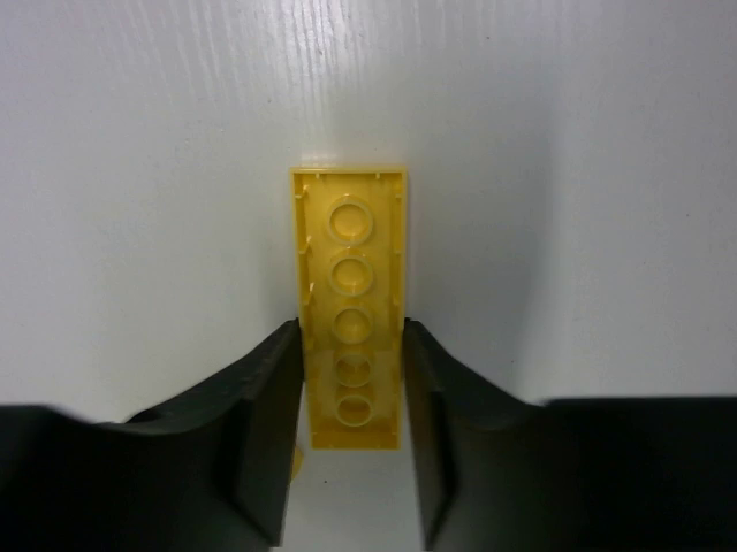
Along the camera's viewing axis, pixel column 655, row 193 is 131mm out.
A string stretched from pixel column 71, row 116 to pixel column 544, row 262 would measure 145mm.
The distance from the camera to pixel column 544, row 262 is 140mm.
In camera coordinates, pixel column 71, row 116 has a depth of 127mm.
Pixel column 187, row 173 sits 132mm from the camera.
